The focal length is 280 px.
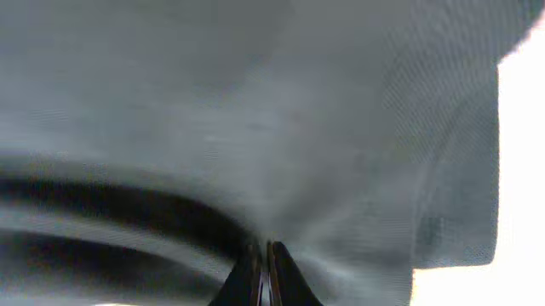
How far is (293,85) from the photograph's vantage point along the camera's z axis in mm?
79

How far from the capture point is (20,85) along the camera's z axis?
0.082 metres

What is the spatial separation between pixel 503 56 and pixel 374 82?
3.4 centimetres

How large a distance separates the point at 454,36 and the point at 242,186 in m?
0.076

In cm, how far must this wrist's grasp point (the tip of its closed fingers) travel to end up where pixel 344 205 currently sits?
3.3

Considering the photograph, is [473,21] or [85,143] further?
[85,143]

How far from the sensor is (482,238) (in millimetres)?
108

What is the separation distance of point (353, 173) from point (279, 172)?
26mm

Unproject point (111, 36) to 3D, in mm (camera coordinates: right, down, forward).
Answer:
(-43, -31, 74)

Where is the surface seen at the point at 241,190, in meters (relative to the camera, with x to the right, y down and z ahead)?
(-0.010, 0.014, 0.098)

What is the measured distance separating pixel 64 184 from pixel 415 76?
120mm

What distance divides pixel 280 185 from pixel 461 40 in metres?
0.067

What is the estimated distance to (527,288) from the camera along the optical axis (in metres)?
0.130

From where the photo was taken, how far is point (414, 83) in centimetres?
7.8

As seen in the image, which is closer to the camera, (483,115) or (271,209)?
(483,115)

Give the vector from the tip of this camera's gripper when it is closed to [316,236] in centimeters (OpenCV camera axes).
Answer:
(1.9, -0.1, 1.4)

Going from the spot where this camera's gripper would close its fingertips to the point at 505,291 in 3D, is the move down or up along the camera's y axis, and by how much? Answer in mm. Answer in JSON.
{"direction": "down", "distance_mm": 33}

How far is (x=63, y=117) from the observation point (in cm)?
8.6

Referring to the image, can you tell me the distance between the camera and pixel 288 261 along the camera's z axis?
7.4 centimetres

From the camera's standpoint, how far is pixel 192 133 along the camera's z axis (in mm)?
88

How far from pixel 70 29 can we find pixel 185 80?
0.032m

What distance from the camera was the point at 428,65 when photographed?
0.075 meters

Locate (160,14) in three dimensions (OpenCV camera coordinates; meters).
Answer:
(-0.028, -0.036, 0.071)

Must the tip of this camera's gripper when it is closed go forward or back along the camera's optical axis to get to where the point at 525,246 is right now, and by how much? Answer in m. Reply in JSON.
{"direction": "forward", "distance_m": 0.019}
